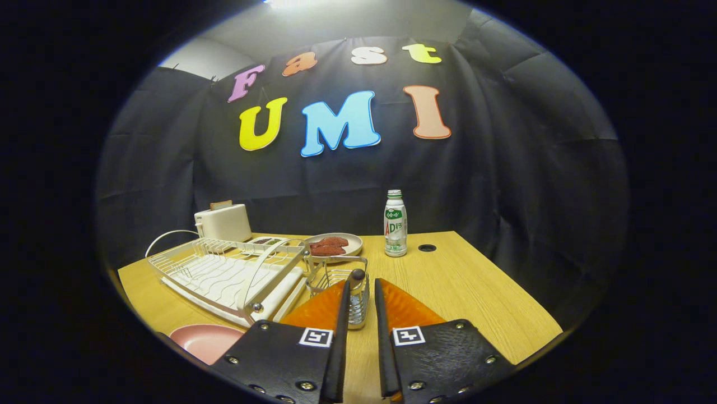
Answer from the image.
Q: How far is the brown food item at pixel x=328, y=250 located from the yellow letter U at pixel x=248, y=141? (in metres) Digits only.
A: 0.747
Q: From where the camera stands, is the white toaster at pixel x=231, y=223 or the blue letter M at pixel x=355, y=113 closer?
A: white toaster
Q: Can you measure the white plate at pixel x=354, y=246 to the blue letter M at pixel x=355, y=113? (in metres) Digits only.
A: 0.576
